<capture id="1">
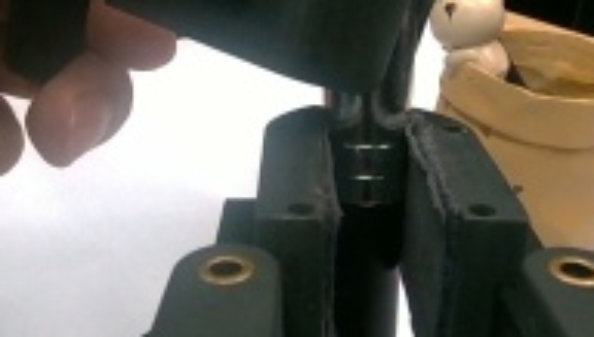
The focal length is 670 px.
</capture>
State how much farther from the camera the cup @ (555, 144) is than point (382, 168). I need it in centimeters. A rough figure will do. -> 14 cm
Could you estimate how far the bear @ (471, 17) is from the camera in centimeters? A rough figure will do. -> 24 cm
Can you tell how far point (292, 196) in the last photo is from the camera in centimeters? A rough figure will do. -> 8 cm
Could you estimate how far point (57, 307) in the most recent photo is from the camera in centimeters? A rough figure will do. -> 25 cm
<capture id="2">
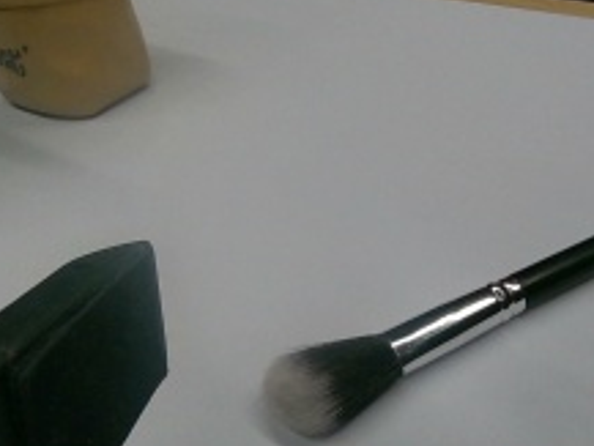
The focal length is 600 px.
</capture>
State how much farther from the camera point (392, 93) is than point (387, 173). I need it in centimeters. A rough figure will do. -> 6 cm
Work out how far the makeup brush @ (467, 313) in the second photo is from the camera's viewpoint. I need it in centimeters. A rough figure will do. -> 17 cm
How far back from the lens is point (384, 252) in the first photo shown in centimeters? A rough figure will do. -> 9 cm
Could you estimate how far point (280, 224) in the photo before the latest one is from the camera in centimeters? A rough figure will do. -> 7 cm
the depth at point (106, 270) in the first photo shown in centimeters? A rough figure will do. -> 26 cm
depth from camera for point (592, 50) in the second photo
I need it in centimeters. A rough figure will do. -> 32 cm
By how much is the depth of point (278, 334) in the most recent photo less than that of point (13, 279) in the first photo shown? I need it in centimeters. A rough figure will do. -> 7 cm
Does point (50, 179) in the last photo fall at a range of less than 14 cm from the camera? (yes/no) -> no
